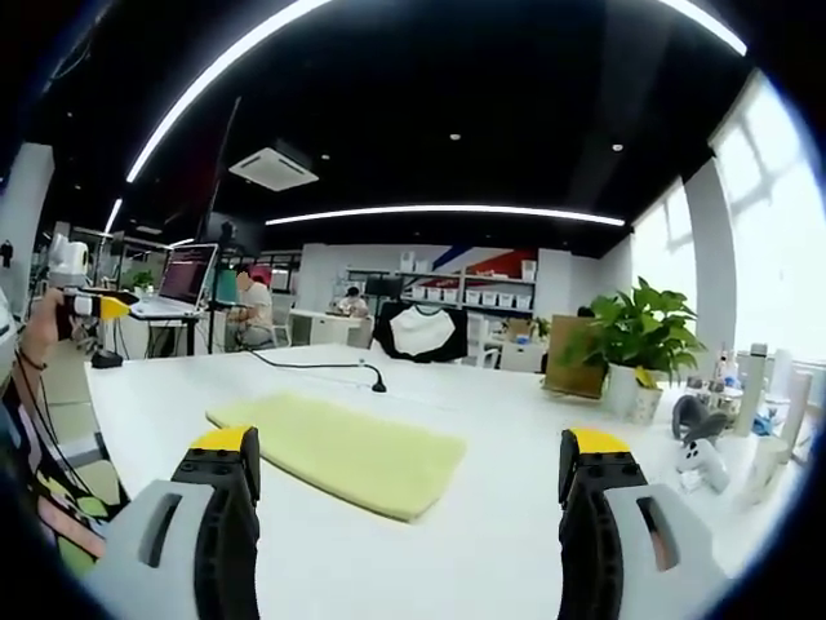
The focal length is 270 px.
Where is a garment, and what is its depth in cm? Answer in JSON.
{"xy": [411, 332], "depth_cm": 132.7}
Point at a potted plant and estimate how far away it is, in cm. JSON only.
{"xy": [638, 330], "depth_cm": 47.8}
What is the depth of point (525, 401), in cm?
66.8
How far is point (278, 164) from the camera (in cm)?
265.9
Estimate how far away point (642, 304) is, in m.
0.503
